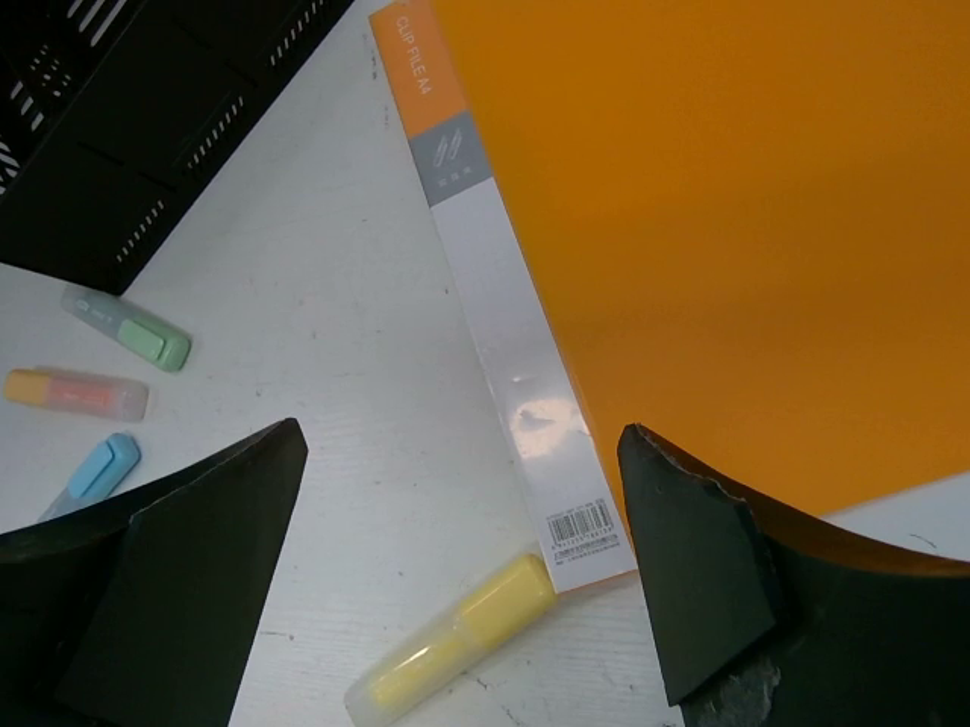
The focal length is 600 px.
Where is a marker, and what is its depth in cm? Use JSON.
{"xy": [137, 329], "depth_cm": 35.8}
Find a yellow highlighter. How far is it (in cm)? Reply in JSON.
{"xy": [517, 594], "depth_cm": 24.6}
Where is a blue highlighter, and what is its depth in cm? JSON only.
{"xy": [109, 462], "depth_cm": 35.1}
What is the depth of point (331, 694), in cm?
28.9
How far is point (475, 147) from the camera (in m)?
0.290
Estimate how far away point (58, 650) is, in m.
0.066
